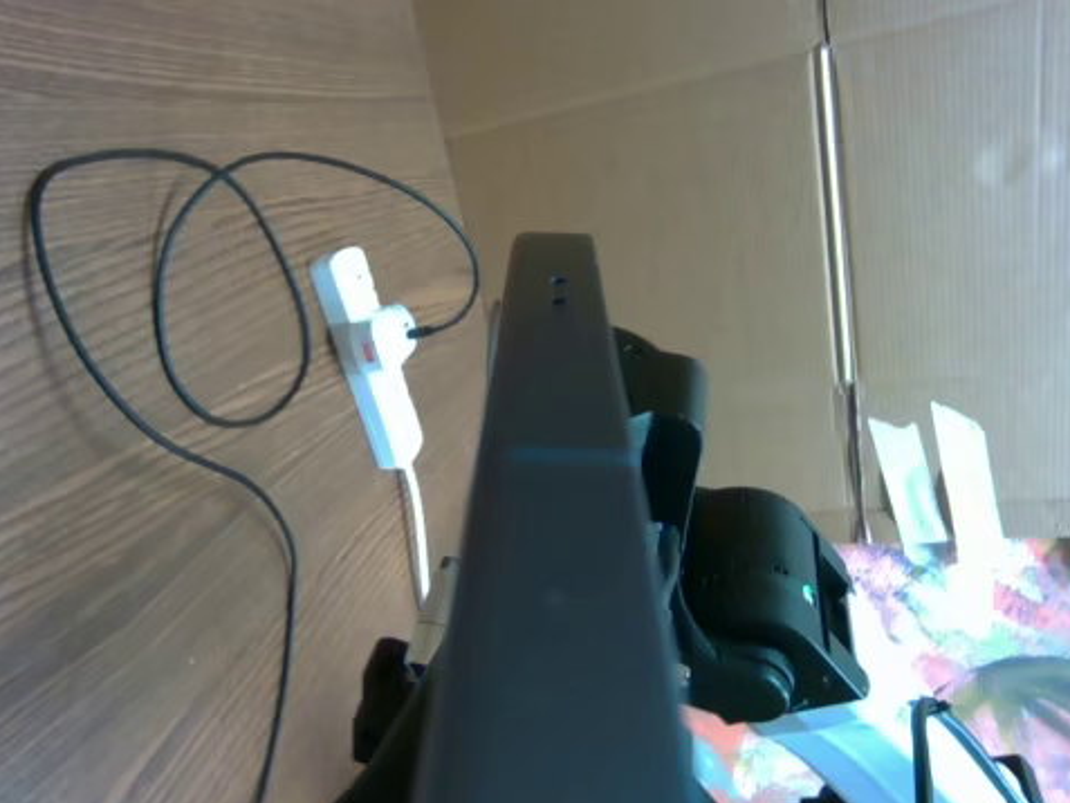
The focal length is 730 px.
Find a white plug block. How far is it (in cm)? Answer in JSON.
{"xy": [371, 326], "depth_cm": 61.3}
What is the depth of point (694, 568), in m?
0.28
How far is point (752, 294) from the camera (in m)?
0.87
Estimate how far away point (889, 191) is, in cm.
79.0
